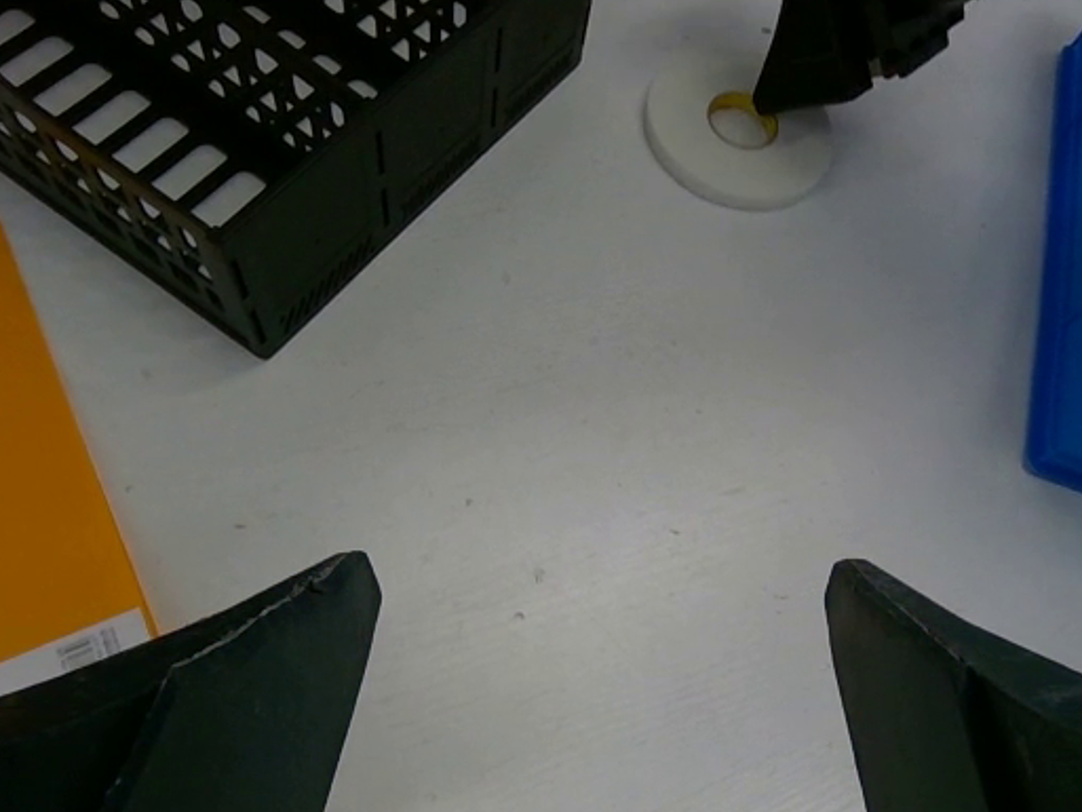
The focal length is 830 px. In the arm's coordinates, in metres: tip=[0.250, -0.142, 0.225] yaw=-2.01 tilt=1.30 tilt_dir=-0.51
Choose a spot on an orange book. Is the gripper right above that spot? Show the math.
Orange book: at (55, 585)
Where the gripper would land: (499, 723)
Gap right in the image ~ -0.173 m
Gap up in the image ~ 0.045 m
Image right, in the arm's axes = (cos(yaw), sin(yaw)) = (cos(-2.01), sin(-2.01)) = (-0.425, -0.905)
Image up, in the arm's axes = (-sin(yaw), cos(yaw)) = (0.905, -0.425)
Move = gap right * image right + gap up * image up = -0.173 * (-0.425, -0.905) + 0.045 * (0.905, -0.425) = (0.114, 0.137) m
New position = tip + move = (0.250, -0.142) + (0.114, 0.137) = (0.364, -0.005) m
Length of the move = sqrt(0.114**2 + 0.137**2) = 0.178 m
Lined up (within 0.02 m)? 0.178 >= 0.02, so no
